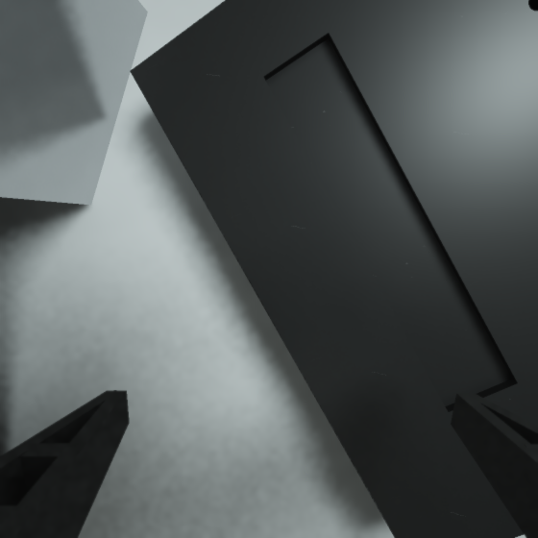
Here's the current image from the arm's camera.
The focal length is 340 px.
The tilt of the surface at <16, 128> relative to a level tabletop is 90°.
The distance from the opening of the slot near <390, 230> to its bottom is 0.003 m.
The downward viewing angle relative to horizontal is 79°.
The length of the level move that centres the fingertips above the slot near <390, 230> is 0.049 m.
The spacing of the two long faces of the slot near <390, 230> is 0.022 m.
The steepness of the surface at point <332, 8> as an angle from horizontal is 0°.
